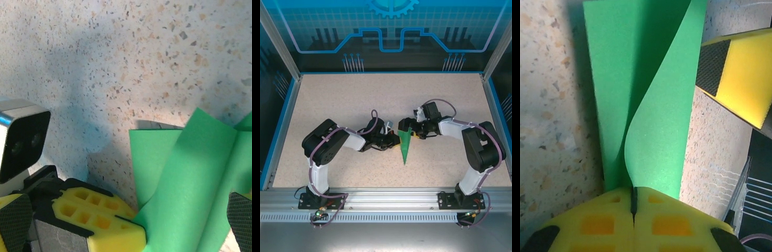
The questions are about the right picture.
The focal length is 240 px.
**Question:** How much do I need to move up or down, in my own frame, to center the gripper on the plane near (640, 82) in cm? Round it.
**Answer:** 4 cm up

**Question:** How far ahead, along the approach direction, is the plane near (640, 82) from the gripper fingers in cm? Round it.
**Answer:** about 1 cm

